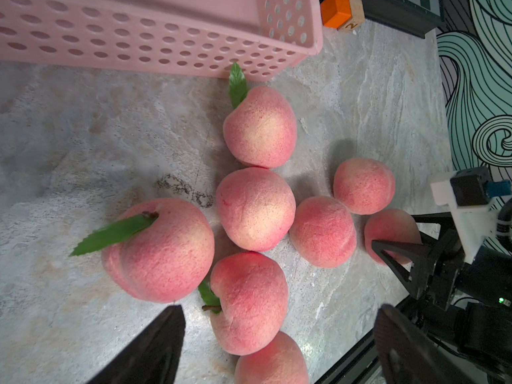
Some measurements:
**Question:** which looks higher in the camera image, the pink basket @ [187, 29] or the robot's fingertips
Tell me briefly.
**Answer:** The pink basket @ [187, 29] is higher in the camera image.

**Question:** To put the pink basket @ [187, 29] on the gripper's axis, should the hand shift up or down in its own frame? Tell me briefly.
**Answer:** Move the gripper up.

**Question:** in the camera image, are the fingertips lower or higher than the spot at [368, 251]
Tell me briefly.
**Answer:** The fingertips are lower in the camera image.

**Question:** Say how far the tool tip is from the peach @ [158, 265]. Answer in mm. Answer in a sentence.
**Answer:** The peach @ [158, 265] is located 91 mm from the end effector's fingertips.

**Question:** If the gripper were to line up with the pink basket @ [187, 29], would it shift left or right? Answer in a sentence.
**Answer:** Compared with the jaws, the pink basket @ [187, 29] is off to the left.

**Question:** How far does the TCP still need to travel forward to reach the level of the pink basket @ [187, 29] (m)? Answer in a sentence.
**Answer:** Depth-wise, along the approach, the pink basket @ [187, 29] lies in front of the fingers by 0.13 m.

